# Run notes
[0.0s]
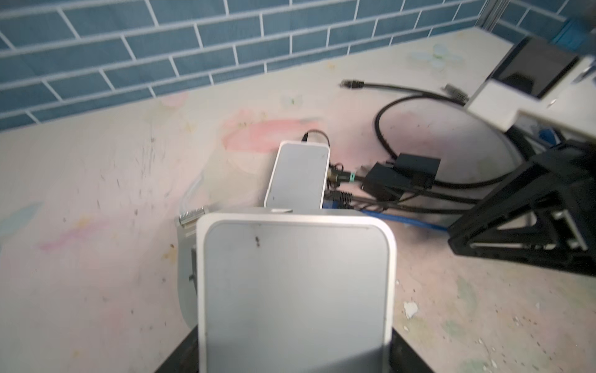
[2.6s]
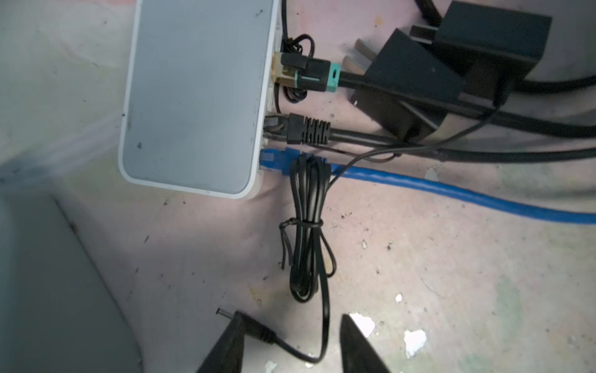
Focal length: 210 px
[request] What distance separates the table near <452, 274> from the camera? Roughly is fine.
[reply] 5 in
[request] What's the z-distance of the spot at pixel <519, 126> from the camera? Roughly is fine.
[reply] 4 in
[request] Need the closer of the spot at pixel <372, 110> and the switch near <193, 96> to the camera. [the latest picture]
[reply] the switch near <193, 96>
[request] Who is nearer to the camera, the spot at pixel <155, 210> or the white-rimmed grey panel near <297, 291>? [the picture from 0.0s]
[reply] the white-rimmed grey panel near <297, 291>
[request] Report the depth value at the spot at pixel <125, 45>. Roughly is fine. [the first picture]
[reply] 15 in
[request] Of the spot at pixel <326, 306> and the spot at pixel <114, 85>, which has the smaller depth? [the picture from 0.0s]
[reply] the spot at pixel <326, 306>
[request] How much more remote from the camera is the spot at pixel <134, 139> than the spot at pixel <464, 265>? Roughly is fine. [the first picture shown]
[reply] 5 in
